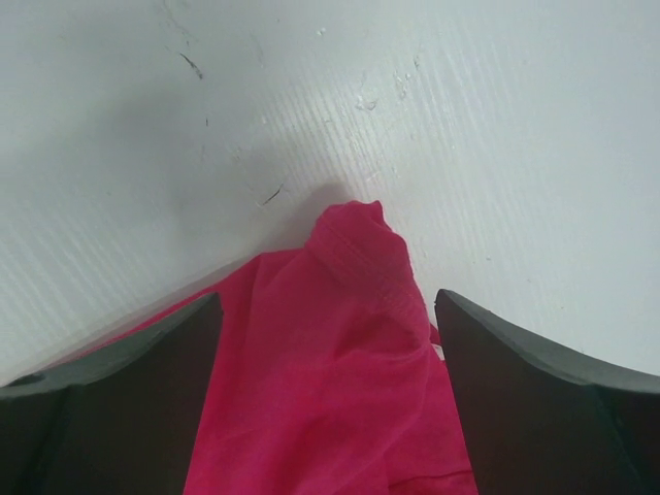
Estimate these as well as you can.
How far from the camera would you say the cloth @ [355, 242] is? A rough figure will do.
around 0.18 m
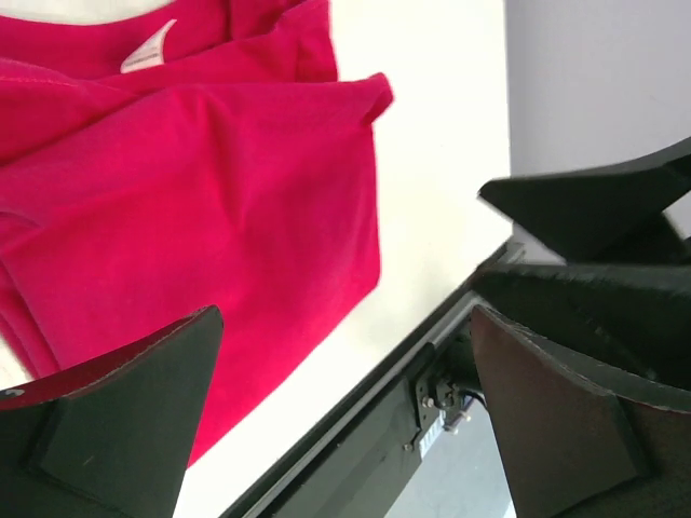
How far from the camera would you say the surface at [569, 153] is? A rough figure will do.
around 0.66 m
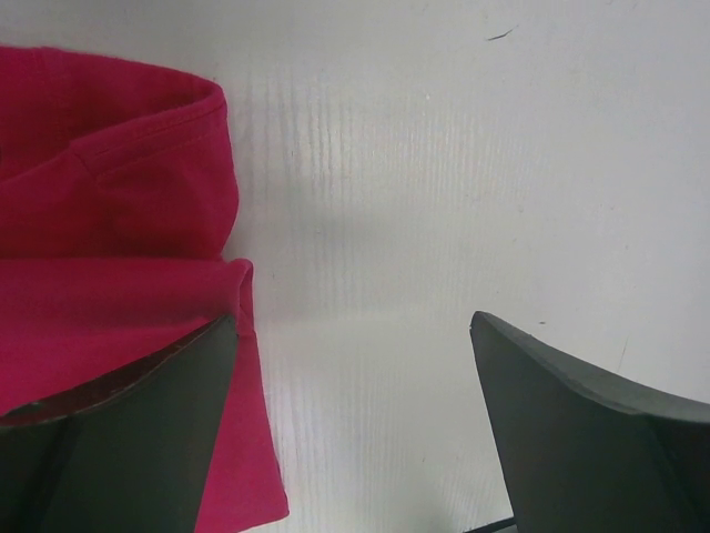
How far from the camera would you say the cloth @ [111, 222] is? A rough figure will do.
around 0.16 m
